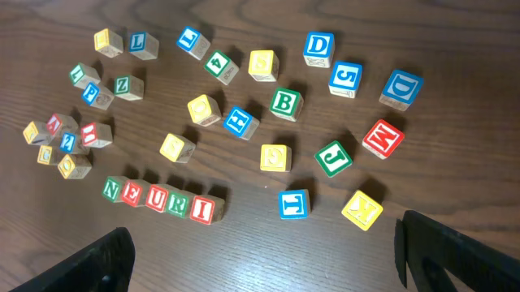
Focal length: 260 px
After exchanging the two side halves of this picture, would the right half contain the yellow cube at 361,211?

no

In top-left-origin pixel coordinates, would checking whether the y of the green cube at 286,106 exceeds the y of the yellow cube at 361,211 return true?

no

If fog creeps into the image from the top edge, which of the yellow cube at 361,211 or the green cube at 286,106 is swallowed first?

the green cube

